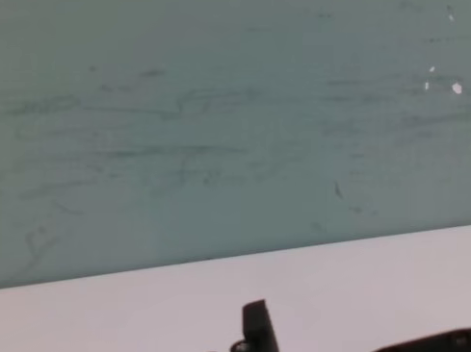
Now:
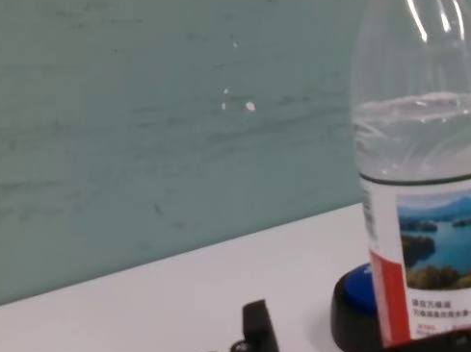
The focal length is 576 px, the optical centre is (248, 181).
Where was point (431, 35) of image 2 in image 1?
out of view
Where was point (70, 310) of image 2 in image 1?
[243, 283]
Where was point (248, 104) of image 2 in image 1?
[454, 86]
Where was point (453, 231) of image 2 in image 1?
out of view
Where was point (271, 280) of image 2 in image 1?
[466, 290]
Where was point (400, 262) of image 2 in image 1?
out of view
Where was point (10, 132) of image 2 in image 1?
[204, 93]
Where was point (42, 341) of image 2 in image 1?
[218, 312]
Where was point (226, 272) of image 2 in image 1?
[410, 271]
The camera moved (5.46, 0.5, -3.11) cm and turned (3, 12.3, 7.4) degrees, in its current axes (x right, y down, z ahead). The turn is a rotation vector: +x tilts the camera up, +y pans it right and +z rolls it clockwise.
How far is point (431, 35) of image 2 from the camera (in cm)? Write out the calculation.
In image 1: out of view, so can't triangulate
Estimated depth ~ 22.6 cm
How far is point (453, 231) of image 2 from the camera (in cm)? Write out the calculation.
In image 1: out of view, so can't triangulate
Estimated depth ~ 22.9 cm
